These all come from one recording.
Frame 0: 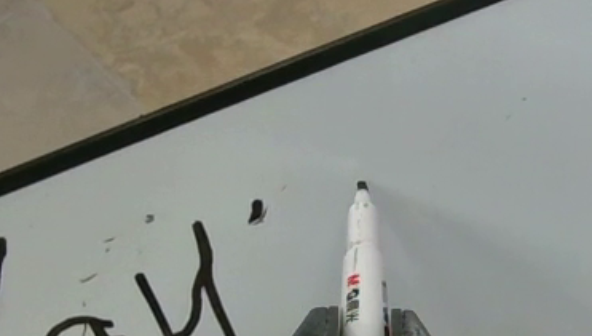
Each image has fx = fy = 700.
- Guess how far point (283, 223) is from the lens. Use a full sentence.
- Point (283, 223) appears at a camera distance of 0.196 m.
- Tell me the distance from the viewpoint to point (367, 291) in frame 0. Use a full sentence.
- The distance between the lens and point (367, 291) in frame 0 is 0.138 m.
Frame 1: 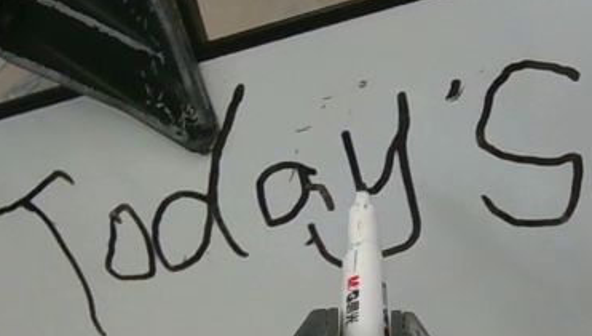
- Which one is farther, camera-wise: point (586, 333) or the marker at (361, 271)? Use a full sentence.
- Comparing the marker at (361, 271) and point (586, 333), the more distant object is point (586, 333).
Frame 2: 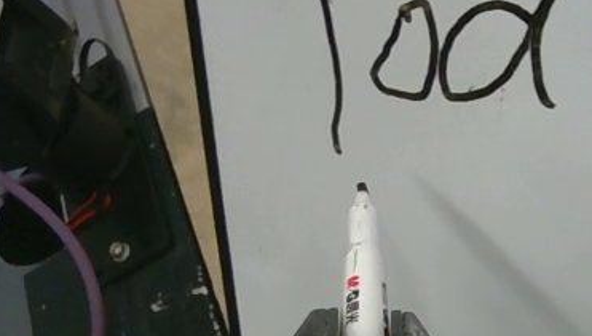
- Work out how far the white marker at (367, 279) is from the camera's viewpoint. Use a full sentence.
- By my estimate, the white marker at (367, 279) is 0.143 m from the camera.
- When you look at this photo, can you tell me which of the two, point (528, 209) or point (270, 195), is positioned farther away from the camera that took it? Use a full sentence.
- Between point (270, 195) and point (528, 209), the one that lies farther from the camera is point (270, 195).
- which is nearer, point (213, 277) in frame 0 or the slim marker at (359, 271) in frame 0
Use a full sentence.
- The nearer to the camera, of point (213, 277) in frame 0 and the slim marker at (359, 271) in frame 0, is the slim marker at (359, 271) in frame 0.
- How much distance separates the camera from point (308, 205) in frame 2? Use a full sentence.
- The camera sees point (308, 205) in frame 2 at a depth of 0.258 m.
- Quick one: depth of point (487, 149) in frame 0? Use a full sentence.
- The photo places point (487, 149) in frame 0 at a depth of 0.187 m.
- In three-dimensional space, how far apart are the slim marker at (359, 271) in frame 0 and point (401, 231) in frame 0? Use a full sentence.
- A string stretched from the slim marker at (359, 271) in frame 0 to point (401, 231) in frame 0 would measure 0.051 m.
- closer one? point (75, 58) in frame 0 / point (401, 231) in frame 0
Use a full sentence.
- Checking point (75, 58) in frame 0 against point (401, 231) in frame 0, the one with less depth is point (401, 231) in frame 0.
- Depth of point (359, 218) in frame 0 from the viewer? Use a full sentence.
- Point (359, 218) in frame 0 is at a depth of 0.174 m.
